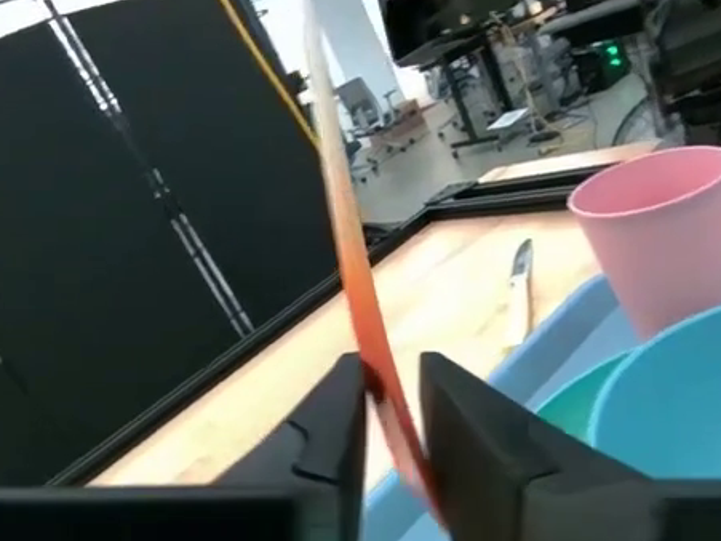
**Question:** What's the depth to the thin orange-handled utensil at (352, 274)? A rough figure will do. Tell me briefly.
**Answer:** It's about 10 cm away.

**Question:** Given pixel (513, 228) and the pink cup at (664, 234), return the one closer to the camera. Tell me briefly.
**Answer:** The pink cup at (664, 234) is closer to the camera.

**Question:** Pixel (390, 410) and pixel (99, 191): how much farther off is the second one? A rough figure will do. Tell me briefly.
**Answer:** By about 194 cm.

**Question:** How far from the camera would you say pixel (571, 349) is? A rough figure will do. Tell me briefly.
**Answer:** Looks like 36 cm.

**Question:** how about pixel (513, 503), is it farther than 3 cm from the camera
**Answer:** Yes.

**Question:** How much farther from the camera is pixel (480, 218) than pixel (389, 484)? A rough figure will do. Tell me briefly.
**Answer:** By about 40 cm.

